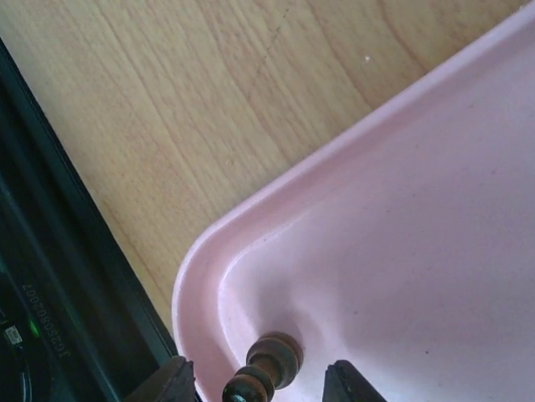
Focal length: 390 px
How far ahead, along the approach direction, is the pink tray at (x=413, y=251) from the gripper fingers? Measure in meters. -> Depth-wise, along the approach, the pink tray at (x=413, y=251) lies in front of the fingers by 0.014 m.
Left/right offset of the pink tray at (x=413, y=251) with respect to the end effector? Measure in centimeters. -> Lining my fingers up with the pink tray at (x=413, y=251) takes a sideways move of 3.6 cm right.
